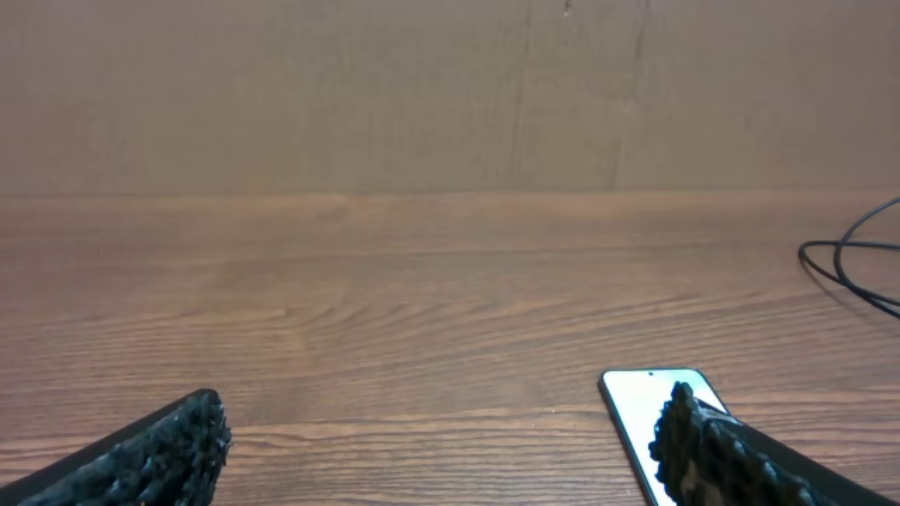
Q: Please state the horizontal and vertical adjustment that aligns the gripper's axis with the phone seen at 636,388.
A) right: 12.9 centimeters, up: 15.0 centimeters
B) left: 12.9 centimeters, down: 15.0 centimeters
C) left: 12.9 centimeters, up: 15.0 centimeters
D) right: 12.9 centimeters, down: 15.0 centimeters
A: D
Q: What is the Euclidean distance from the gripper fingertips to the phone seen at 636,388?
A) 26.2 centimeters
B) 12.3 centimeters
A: A
